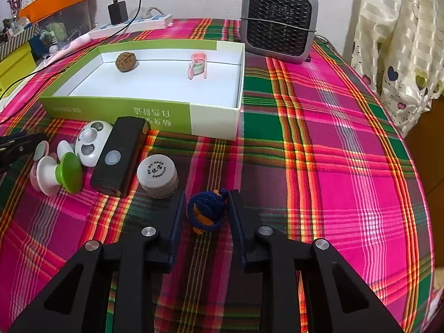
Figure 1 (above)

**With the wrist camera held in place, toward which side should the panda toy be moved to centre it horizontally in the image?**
right

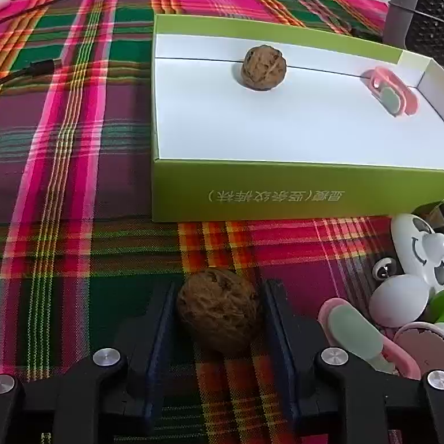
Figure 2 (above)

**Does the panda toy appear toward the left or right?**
right

